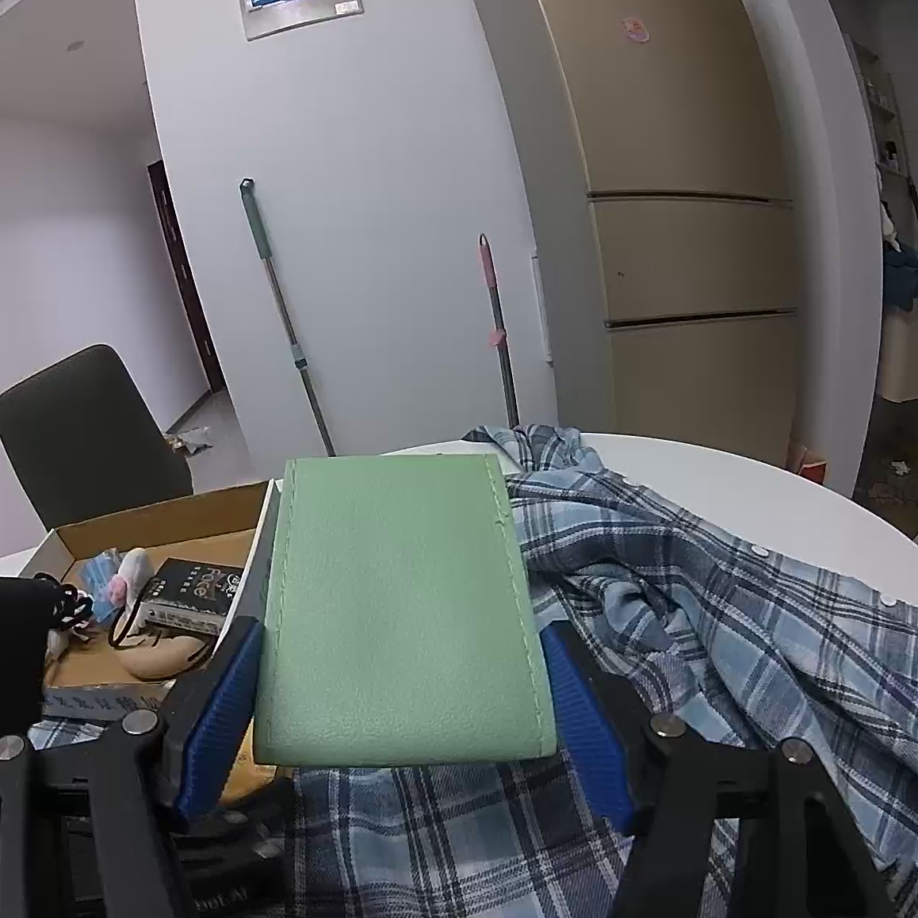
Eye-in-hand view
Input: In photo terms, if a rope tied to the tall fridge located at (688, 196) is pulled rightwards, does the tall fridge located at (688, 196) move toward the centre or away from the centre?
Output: away from the centre
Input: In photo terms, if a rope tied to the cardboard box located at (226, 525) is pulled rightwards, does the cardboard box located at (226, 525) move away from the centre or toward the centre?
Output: toward the centre
